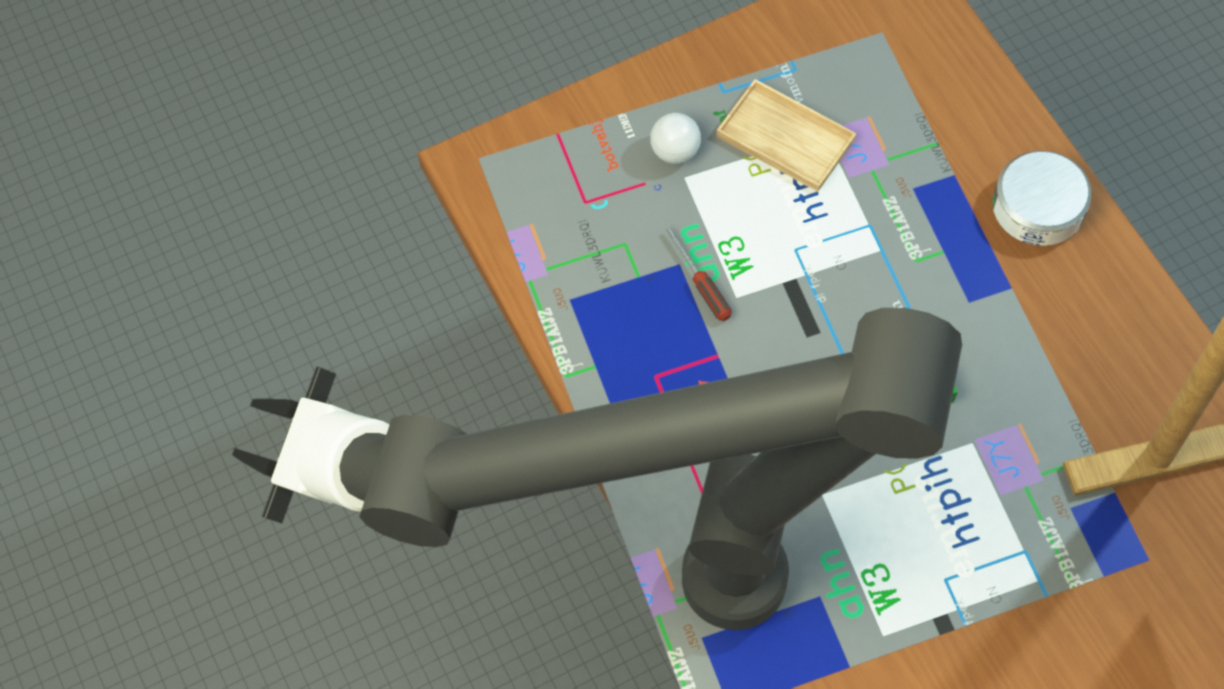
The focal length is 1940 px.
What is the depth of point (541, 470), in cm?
132.5
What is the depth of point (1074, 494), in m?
1.665
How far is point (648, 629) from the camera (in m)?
2.415
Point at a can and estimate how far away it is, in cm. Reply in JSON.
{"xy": [1041, 198], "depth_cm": 175.9}
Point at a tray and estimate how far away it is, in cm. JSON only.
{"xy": [786, 135], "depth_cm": 183.0}
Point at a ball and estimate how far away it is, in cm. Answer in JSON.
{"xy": [675, 138], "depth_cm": 178.3}
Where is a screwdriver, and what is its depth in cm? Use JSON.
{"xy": [706, 286], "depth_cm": 174.8}
